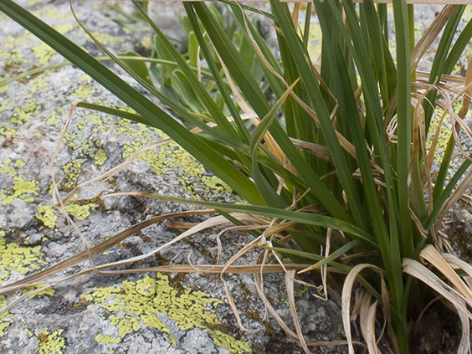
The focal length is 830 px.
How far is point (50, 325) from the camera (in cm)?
14.0
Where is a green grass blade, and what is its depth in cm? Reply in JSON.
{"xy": [132, 100], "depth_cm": 13.9}
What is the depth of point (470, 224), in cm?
16.4
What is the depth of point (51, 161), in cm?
17.6
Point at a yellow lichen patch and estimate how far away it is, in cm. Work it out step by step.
Location: (151, 308)
Opposite edges: (83, 299), (217, 304)
Apparent size = sqrt((217 - 83)**2 + (304 - 299)**2) = 134 px
Actual size ~ 2.4 cm
Depth = focal length * actual size / apparent size = 830 * 2.4 / 134 = 14.9 cm
